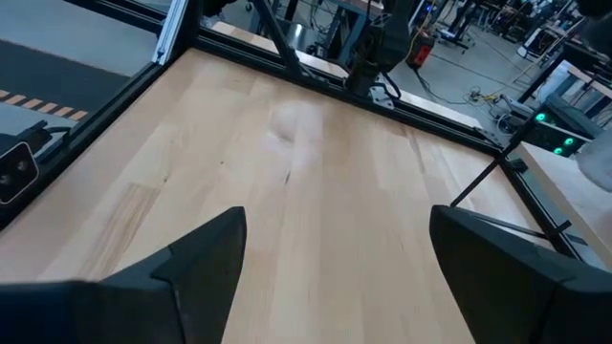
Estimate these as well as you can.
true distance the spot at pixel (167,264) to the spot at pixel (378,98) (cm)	67
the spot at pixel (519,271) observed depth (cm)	7
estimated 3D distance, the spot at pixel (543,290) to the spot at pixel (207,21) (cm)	81
